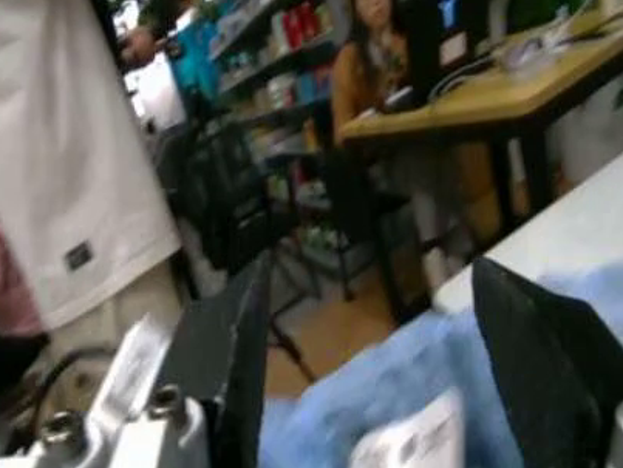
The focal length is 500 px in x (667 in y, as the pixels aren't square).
The spot at pixel column 594, row 20 has a depth from the camera of 1.53 m.
The spot at pixel column 401, row 280 sits 2.35 m from the camera.
Comparing the spot at pixel column 113, row 283 and the spot at pixel column 507, row 119, the more distant object is the spot at pixel column 507, row 119.
Along the viewing axis, the spot at pixel column 373, row 318 lies beyond the spot at pixel column 122, row 139 by 1.39 m.
From where the picture was taken, the spot at pixel column 515, row 98 is about 1.21 m away.
